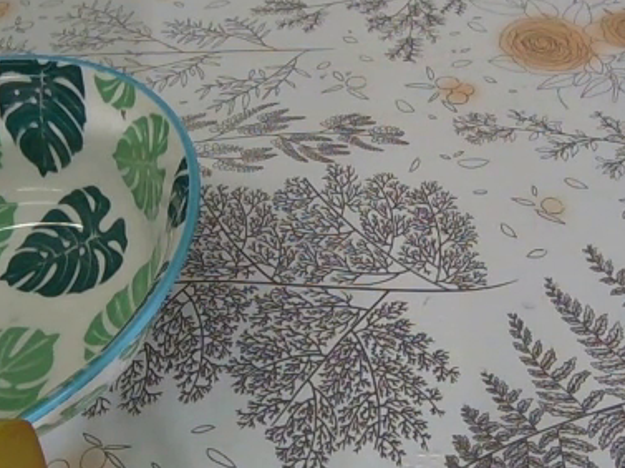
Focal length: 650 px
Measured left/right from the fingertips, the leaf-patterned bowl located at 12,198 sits 10.9 cm left.
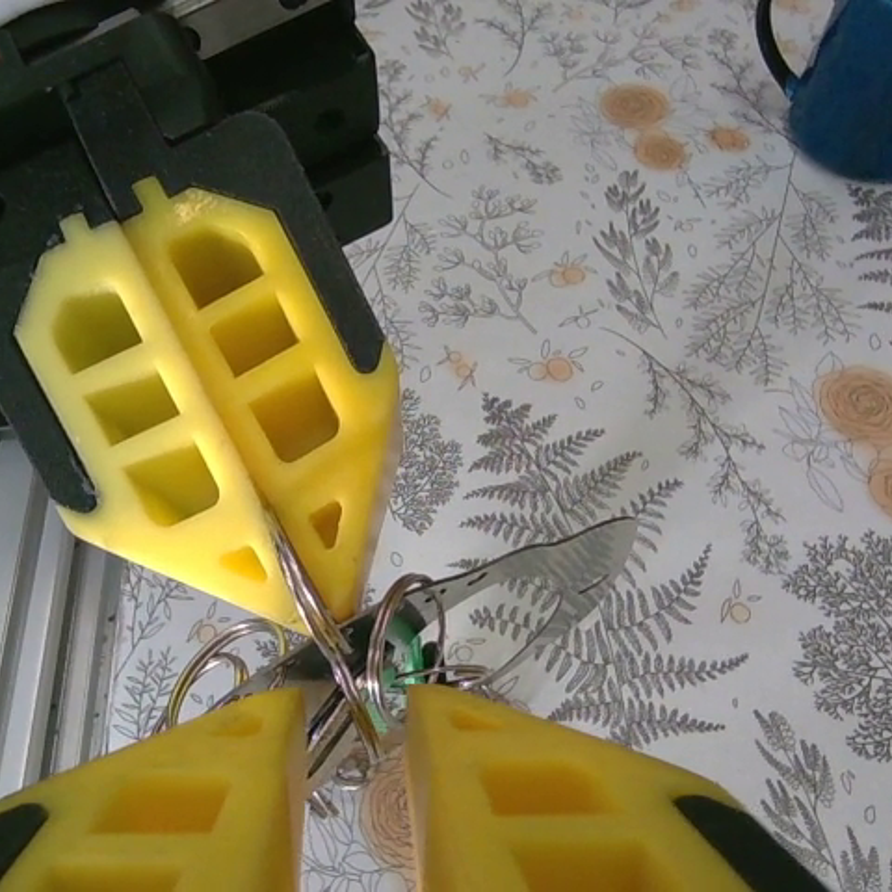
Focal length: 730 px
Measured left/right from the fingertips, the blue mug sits 24.7 cm right.
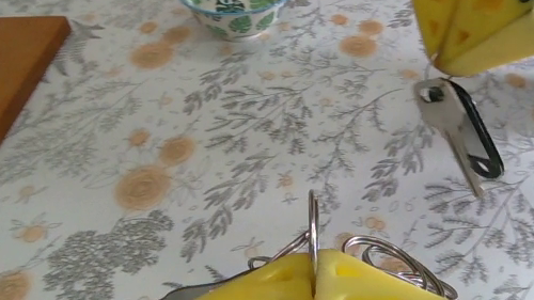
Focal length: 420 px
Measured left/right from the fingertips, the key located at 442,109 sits 5.0 cm right.
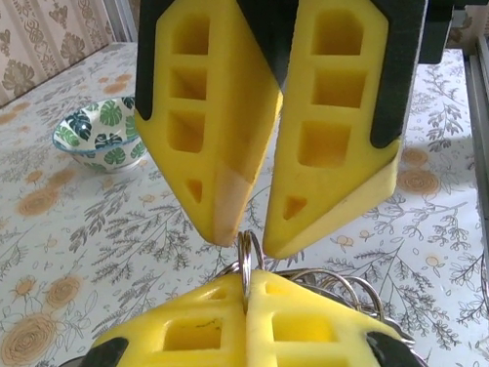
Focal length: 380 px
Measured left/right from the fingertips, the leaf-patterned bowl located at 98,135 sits 18.2 cm left.
